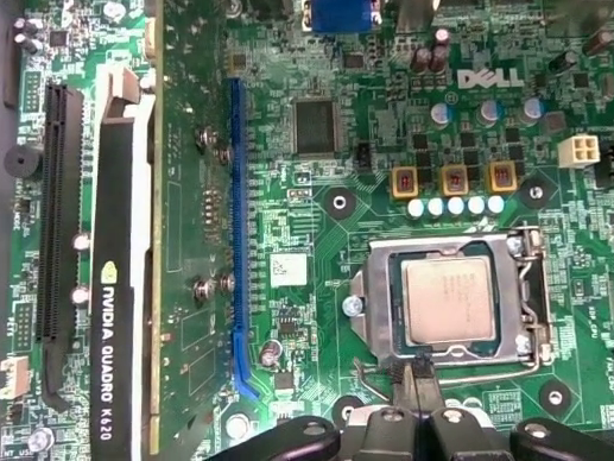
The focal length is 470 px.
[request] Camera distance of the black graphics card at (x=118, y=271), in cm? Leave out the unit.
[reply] 10.1
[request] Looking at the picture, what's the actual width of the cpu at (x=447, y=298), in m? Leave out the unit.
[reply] 0.031
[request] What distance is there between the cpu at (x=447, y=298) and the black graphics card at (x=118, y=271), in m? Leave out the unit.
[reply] 0.108
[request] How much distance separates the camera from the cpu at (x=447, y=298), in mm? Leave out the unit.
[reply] 168
